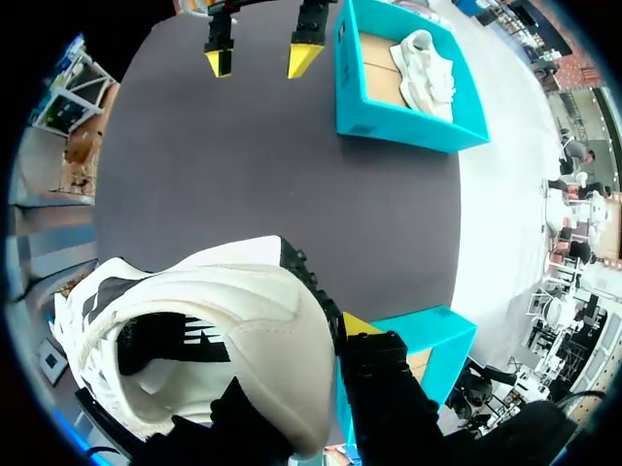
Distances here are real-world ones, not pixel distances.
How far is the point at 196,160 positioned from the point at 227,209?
12.4 centimetres

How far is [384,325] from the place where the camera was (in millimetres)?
411

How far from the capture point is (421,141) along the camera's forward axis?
36.6 centimetres

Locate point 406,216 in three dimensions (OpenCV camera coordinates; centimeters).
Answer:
(17.6, -4.7, 41.8)

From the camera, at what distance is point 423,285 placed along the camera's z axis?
0.452 meters

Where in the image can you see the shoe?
(204, 320)

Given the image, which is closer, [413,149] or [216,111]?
[216,111]

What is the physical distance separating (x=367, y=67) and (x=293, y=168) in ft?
1.051

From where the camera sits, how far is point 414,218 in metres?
0.423

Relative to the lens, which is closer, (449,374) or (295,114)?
(295,114)

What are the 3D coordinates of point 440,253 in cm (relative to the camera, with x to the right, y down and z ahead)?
(28.5, 3.8, 45.0)

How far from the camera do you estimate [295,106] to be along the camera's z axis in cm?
34.6

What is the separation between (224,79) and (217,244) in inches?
14.33

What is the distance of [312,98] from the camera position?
349mm

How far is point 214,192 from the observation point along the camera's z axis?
1.112ft

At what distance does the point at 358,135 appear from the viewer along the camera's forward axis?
14.43 inches

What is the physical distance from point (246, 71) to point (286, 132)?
0.196 meters
